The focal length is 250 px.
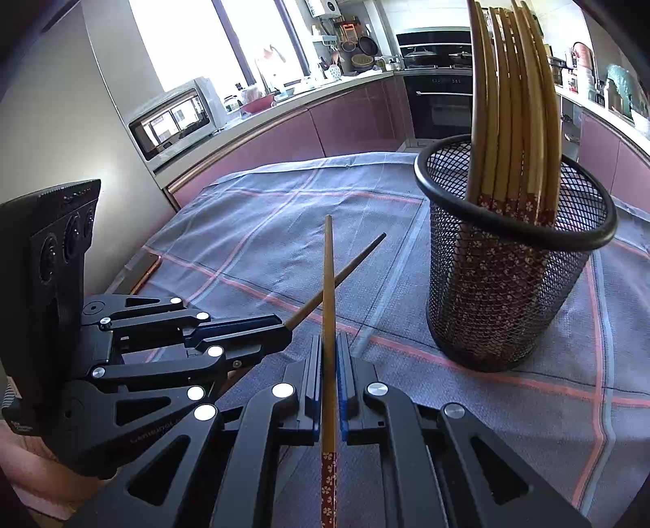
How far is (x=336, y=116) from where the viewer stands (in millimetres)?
1075

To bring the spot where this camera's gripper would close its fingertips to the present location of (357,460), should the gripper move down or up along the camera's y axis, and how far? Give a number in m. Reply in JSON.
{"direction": "down", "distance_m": 0.053}

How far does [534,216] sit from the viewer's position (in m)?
0.079

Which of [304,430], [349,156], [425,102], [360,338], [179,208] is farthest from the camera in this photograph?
[425,102]

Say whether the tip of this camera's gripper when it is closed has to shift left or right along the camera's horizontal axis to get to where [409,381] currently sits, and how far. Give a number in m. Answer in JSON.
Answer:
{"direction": "right", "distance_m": 0.044}

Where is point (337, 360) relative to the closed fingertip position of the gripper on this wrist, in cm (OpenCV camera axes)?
(0.3, -0.4, -2.9)

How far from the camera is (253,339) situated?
0.128 m

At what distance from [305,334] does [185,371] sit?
8.6 centimetres

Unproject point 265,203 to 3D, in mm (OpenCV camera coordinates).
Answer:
(-83, -105, 318)

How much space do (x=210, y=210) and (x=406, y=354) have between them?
0.349m

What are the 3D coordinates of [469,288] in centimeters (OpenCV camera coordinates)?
(6.4, 0.3, 10.0)

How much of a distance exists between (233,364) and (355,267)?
112 millimetres

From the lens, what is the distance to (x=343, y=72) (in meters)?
1.703

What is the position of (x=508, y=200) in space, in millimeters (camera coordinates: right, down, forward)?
(86, -38, 90)

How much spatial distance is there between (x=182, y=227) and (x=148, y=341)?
0.301 metres

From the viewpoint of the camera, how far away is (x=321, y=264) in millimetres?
204

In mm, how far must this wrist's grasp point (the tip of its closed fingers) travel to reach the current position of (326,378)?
26

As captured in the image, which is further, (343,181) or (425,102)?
(425,102)

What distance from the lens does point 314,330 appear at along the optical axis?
16.4 centimetres

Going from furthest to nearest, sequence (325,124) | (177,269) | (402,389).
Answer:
(325,124) → (177,269) → (402,389)

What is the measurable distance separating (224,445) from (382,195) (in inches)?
9.82

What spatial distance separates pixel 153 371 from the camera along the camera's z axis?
8.4cm

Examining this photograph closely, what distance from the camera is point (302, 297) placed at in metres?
0.186

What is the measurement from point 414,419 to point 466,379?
69mm

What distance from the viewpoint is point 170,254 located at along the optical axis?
31.2cm

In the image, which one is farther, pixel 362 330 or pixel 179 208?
pixel 179 208

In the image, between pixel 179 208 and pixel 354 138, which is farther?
pixel 354 138
